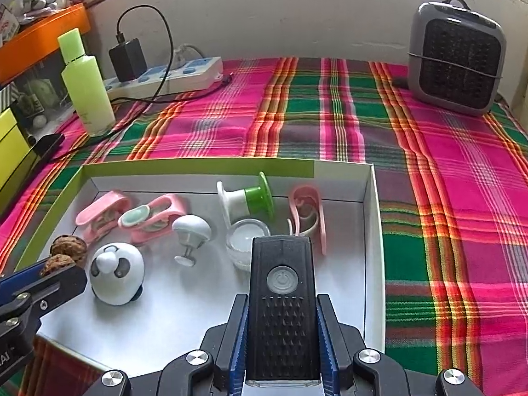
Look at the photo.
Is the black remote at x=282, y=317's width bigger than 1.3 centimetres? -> yep
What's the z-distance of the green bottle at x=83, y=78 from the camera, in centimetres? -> 24.9 centimetres, roughly.
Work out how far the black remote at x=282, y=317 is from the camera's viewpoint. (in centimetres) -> 10.5 centimetres or so.
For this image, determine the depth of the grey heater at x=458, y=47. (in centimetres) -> 21.5 centimetres, roughly.
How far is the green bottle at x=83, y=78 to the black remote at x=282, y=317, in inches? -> 14.2 inches
